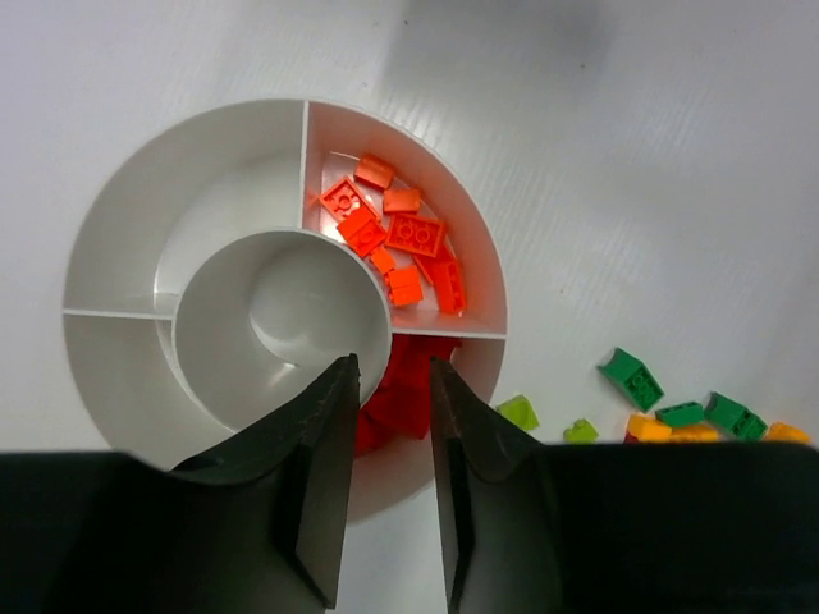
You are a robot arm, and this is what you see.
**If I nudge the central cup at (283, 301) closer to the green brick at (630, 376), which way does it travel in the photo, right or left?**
Right.

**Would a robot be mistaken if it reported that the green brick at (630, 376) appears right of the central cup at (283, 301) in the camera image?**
No.

